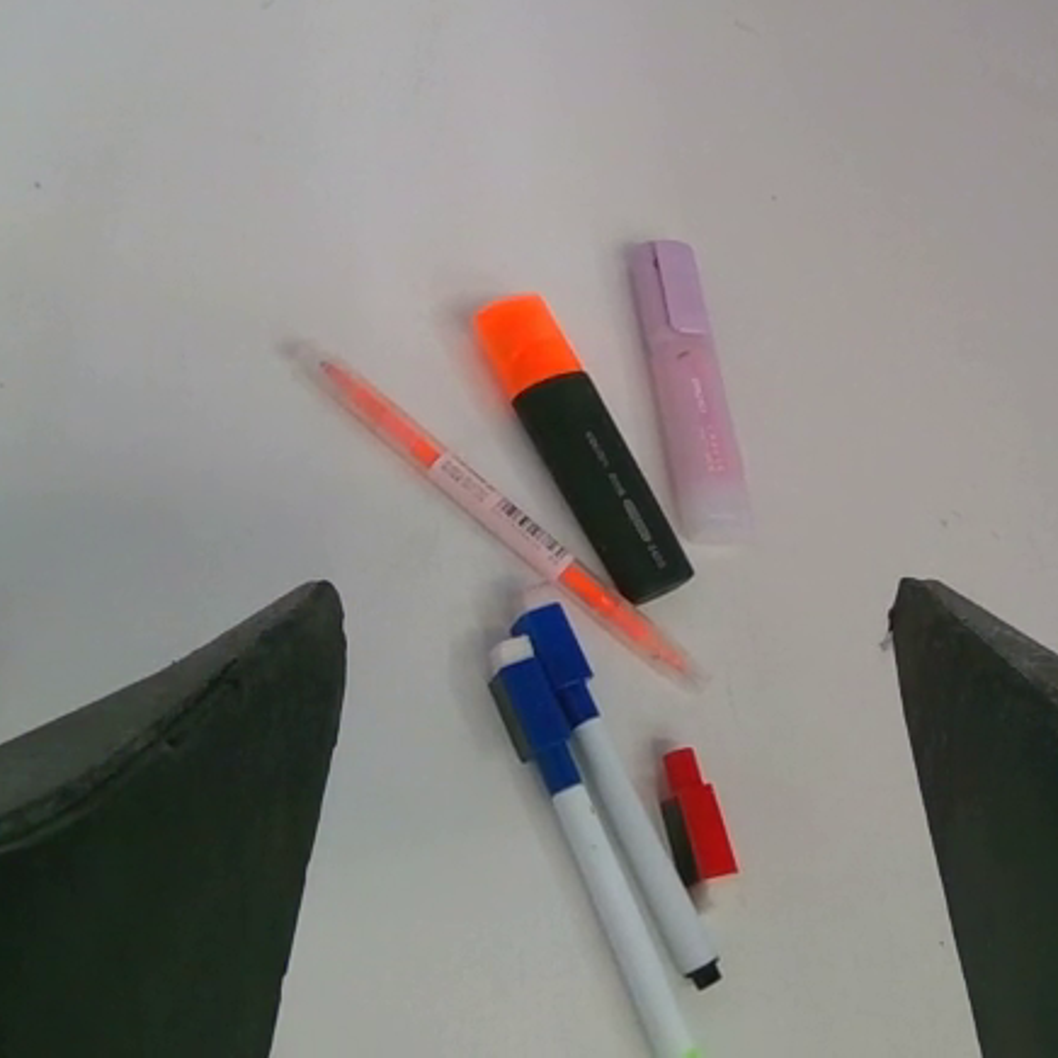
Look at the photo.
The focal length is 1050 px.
(1) Can I get the width of the stubby black highlighter located at <539, 372>?
A) 42 mm
B) 24 mm
Solution: B)
(2) Guess the length of the stubby black highlighter located at <539, 372>.
A) 107 mm
B) 57 mm
Solution: A)
(3) Estimate the camera's range to the lilac highlighter located at <702, 457>.
A) 700 mm
B) 487 mm
C) 339 mm
D) 1006 mm
Solution: C)
(4) How far away from the viewer does the thin orange-red pen sit?
A) 520 mm
B) 303 mm
Solution: B)
